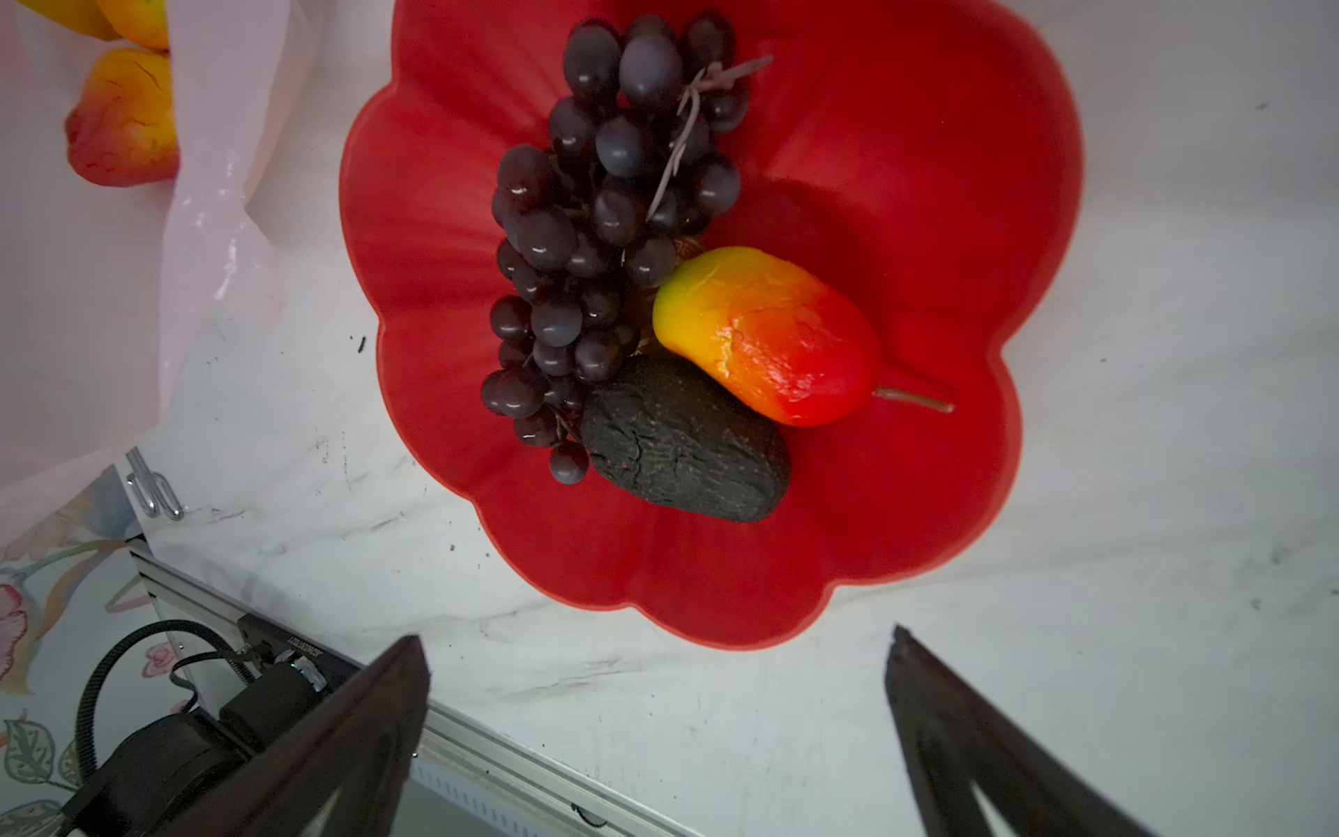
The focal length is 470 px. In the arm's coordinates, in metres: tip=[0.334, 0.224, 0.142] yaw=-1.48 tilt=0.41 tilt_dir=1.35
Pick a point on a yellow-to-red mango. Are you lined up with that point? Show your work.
Yellow-to-red mango: pixel (746, 315)
Spot straight below the gripper: (735, 470)
Offset right in the image ~ 0.001 m
Offset up in the image ~ 0.053 m
Image right, in the arm's axes = (cos(yaw), sin(yaw)) = (cos(-1.48), sin(-1.48)) = (0.091, -0.996)
Image up, in the arm's axes = (-sin(yaw), cos(yaw)) = (0.996, 0.091)
Move = offset right * image right + offset up * image up = 0.001 * (0.091, -0.996) + 0.053 * (0.996, 0.091) = (0.053, 0.004) m
Goal = tip + move = (0.334, 0.224) + (0.053, 0.004) = (0.387, 0.228) m
Distance to move = sqrt(0.053**2 + 0.004**2) = 0.053 m
Lined up (within 0.02 m)? 0.053 >= 0.02, so no
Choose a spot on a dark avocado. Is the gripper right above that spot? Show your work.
Dark avocado: pixel (681, 446)
Spot straight below the gripper: (735, 470)
Offset right in the image ~ -0.019 m
Offset up in the image ~ 0.008 m
Image right, in the arm's axes = (cos(yaw), sin(yaw)) = (cos(-1.48), sin(-1.48)) = (0.091, -0.996)
Image up, in the arm's axes = (-sin(yaw), cos(yaw)) = (0.996, 0.091)
Move = offset right * image right + offset up * image up = -0.019 * (0.091, -0.996) + 0.008 * (0.996, 0.091) = (0.006, 0.020) m
Goal = tip + move = (0.334, 0.224) + (0.006, 0.020) = (0.340, 0.244) m
Distance to move = sqrt(0.006**2 + 0.020**2) = 0.021 m
Lined up (within 0.02 m)? 0.021 >= 0.02, so no
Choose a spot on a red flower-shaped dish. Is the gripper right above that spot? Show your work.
Red flower-shaped dish: pixel (904, 149)
Spot straight below the gripper: (735, 470)
Offset right in the image ~ 0.039 m
Offset up in the image ~ 0.097 m
Image right, in the arm's axes = (cos(yaw), sin(yaw)) = (cos(-1.48), sin(-1.48)) = (0.091, -0.996)
Image up, in the arm's axes = (-sin(yaw), cos(yaw)) = (0.996, 0.091)
Move = offset right * image right + offset up * image up = 0.039 * (0.091, -0.996) + 0.097 * (0.996, 0.091) = (0.100, -0.030) m
Goal = tip + move = (0.334, 0.224) + (0.100, -0.030) = (0.434, 0.194) m
Distance to move = sqrt(0.100**2 + (-0.030)**2) = 0.104 m
Lined up (within 0.02 m)? 0.104 >= 0.02, so no
